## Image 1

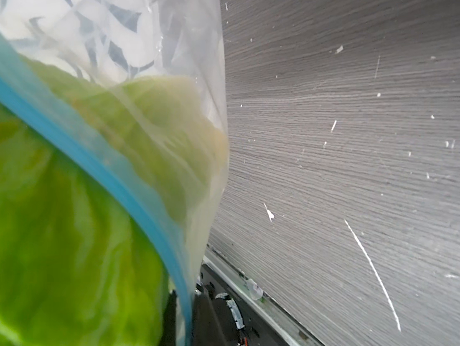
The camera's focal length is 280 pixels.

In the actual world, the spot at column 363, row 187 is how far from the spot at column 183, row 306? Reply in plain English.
I get 19.1 centimetres.
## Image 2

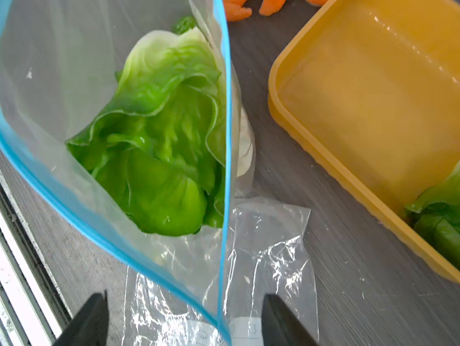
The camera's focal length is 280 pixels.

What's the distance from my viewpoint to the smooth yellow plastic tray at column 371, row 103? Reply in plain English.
Its depth is about 40.9 centimetres.
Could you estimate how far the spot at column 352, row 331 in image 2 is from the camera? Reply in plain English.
Looks like 38.2 centimetres.
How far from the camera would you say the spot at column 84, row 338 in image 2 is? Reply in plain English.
The camera is 7.2 centimetres from the spot at column 84, row 338 in image 2.
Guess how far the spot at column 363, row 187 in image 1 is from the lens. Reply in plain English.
Roughly 23.8 centimetres from the viewpoint.
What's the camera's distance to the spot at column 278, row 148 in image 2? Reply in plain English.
That's 40.1 centimetres.
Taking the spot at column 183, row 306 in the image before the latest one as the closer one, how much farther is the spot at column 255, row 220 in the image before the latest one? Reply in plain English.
27.7 centimetres more distance.
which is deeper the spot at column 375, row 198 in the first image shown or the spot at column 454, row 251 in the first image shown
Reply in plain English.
Farther: the spot at column 375, row 198 in the first image shown
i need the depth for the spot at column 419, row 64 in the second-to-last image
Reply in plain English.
It's about 19.0 centimetres away.
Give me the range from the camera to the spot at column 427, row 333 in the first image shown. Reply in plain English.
Around 22.1 centimetres.
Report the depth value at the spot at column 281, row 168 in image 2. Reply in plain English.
The camera is 39.8 centimetres from the spot at column 281, row 168 in image 2.
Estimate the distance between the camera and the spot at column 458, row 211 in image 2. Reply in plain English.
I'd estimate 32.1 centimetres.
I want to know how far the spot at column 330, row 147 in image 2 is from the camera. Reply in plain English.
It's roughly 39.7 centimetres from the lens.
